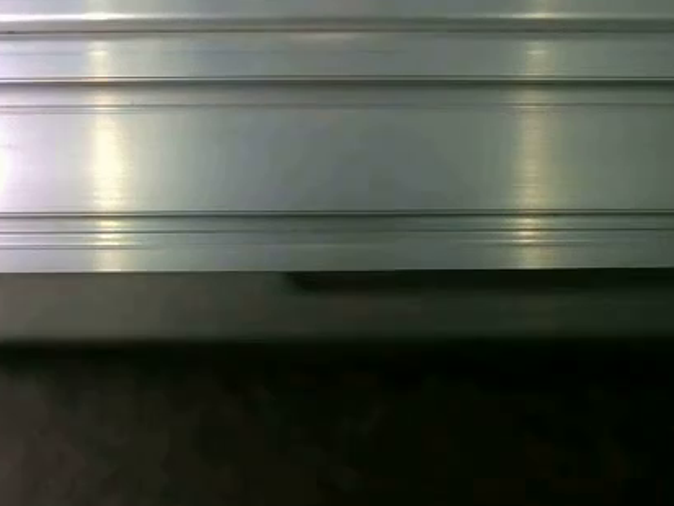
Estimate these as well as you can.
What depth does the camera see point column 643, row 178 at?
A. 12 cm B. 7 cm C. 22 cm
C. 22 cm
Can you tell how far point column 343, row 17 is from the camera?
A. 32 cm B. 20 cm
B. 20 cm
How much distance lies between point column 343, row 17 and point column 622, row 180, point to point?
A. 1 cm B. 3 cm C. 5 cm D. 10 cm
D. 10 cm
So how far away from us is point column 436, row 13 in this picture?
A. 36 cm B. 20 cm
B. 20 cm
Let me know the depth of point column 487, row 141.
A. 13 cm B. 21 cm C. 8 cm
B. 21 cm
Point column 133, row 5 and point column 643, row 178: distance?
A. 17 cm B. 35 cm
A. 17 cm
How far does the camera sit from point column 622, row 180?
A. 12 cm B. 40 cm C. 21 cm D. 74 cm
C. 21 cm
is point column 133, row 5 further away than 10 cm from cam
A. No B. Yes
B. Yes
